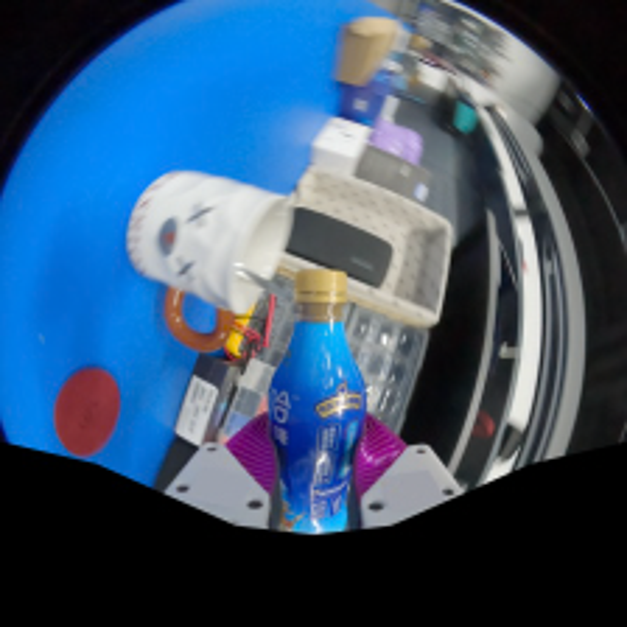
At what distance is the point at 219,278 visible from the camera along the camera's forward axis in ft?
0.381

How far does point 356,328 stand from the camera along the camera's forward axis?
19.16 inches

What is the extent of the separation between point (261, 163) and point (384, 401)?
1.516 feet

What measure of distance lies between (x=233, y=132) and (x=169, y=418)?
0.351 m

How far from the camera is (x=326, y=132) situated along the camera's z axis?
16.99 inches

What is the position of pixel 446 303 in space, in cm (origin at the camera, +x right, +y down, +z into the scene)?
(35.0, -2.3, 58.6)

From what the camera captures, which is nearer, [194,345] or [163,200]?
[163,200]

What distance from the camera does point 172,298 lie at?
164mm

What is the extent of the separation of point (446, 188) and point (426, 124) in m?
0.589

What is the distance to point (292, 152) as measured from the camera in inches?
13.51

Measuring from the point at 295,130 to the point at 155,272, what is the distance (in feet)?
1.047

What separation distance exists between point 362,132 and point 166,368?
1.920 ft

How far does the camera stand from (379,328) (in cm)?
48.9

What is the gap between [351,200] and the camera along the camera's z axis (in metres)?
0.524

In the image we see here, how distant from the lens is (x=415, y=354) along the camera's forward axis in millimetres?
479

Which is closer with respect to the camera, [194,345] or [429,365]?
[194,345]

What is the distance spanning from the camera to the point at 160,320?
7.95 inches

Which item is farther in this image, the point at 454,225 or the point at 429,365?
the point at 454,225

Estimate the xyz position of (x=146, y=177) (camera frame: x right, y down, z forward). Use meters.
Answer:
(-0.111, -0.089, 0.112)

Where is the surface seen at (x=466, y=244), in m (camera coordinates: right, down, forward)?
(0.402, -0.179, 0.542)

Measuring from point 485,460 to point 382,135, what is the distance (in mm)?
908

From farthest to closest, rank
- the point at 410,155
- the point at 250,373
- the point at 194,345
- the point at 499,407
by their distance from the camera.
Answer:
the point at 410,155 > the point at 499,407 > the point at 250,373 > the point at 194,345

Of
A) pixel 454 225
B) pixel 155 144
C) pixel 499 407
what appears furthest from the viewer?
pixel 454 225
